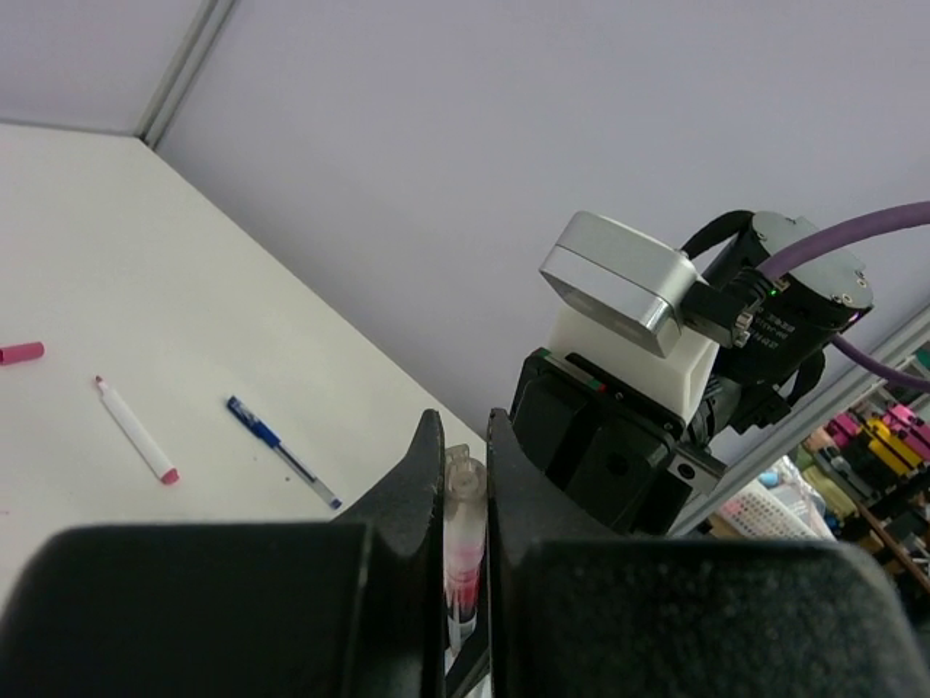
> Compute the depth of the red pen cap in camera coordinates. Answer in a sentence.
I'd estimate 42.6 centimeters.
> Q: lateral offset of the red pen cap from the end effector's fingertips. Answer in a sentence.
My estimate is 34.2 centimeters to the left.
